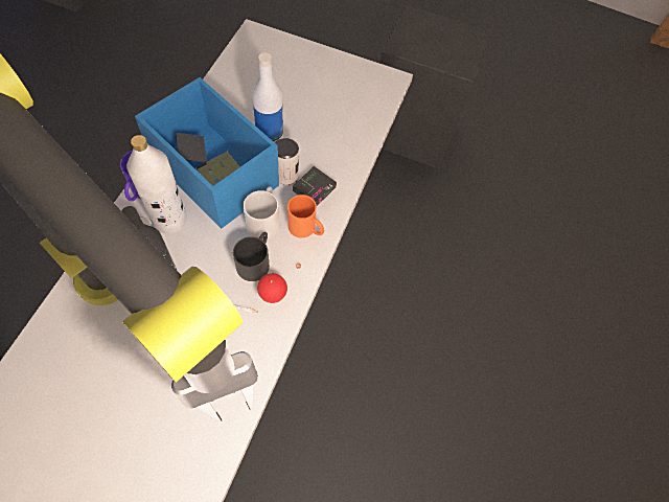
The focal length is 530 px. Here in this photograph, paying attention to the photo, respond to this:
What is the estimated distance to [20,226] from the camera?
92.83 inches

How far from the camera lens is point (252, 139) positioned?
53.17 inches

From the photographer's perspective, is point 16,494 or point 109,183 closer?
point 16,494

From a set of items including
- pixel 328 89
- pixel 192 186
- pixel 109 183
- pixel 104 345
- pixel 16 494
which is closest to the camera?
pixel 16 494

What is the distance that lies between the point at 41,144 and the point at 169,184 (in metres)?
0.585

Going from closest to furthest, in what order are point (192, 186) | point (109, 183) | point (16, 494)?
point (16, 494) → point (192, 186) → point (109, 183)

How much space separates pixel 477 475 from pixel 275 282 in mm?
1284

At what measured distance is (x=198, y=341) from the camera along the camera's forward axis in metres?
0.609

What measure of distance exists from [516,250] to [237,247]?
1617 mm

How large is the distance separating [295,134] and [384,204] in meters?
1.083

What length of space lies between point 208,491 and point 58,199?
0.727 meters

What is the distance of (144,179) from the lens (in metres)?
1.140

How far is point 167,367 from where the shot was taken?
593 mm

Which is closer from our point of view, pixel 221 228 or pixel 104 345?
pixel 104 345

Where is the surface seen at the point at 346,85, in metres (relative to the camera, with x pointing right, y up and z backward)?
(0.037, 0.509, -1.627)

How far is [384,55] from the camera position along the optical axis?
220.1 cm

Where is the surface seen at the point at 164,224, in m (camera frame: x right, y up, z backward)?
(-0.419, 0.066, -1.305)

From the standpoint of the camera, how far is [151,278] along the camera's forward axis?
61.2 centimetres

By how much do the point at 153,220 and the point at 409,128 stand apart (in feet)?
4.998

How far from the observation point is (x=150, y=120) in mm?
1334

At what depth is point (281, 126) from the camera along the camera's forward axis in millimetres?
1433

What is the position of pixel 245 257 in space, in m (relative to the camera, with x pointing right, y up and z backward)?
(-0.224, -0.017, -1.325)
